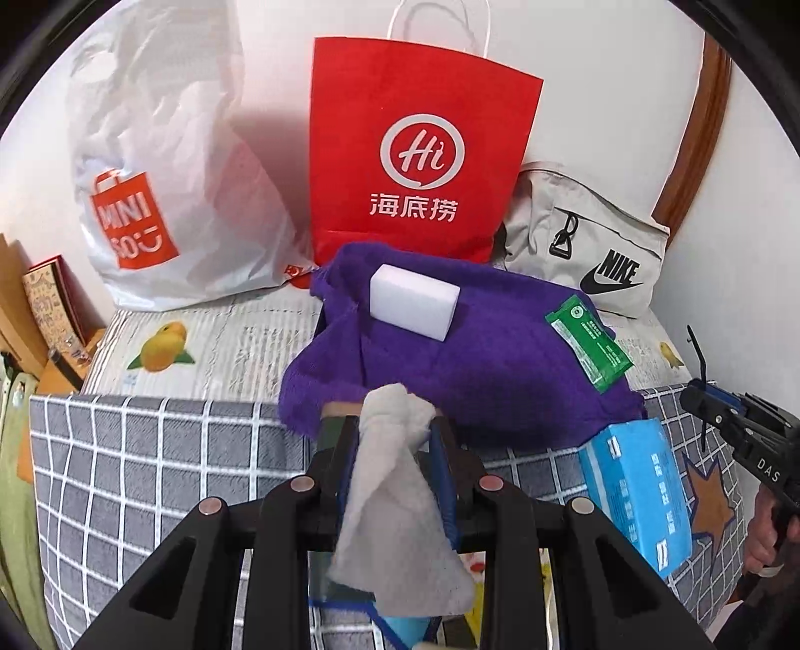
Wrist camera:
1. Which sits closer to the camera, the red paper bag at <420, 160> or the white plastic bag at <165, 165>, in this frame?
the white plastic bag
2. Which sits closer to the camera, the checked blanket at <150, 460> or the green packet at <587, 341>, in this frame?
the checked blanket
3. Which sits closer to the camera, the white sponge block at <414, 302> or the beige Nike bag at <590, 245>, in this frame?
the white sponge block
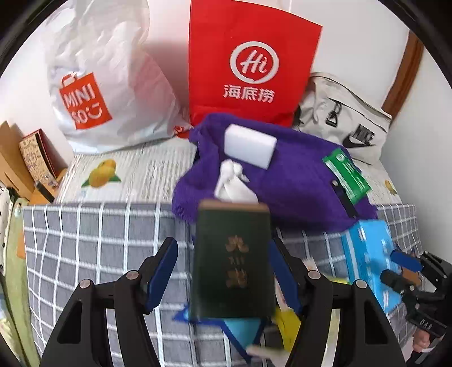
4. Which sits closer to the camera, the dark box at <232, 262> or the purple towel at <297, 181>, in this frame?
the dark box
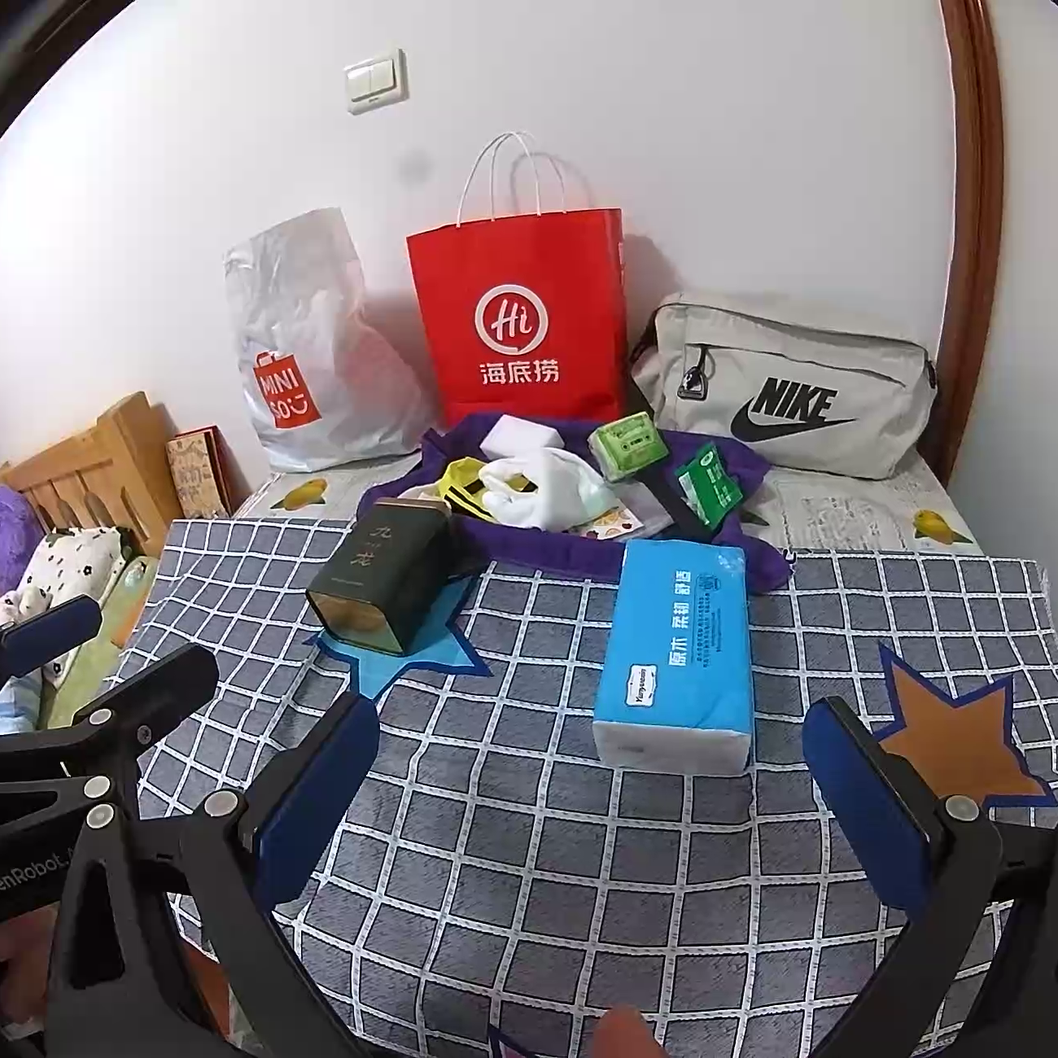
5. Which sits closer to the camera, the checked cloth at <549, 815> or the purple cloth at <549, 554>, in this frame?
the checked cloth
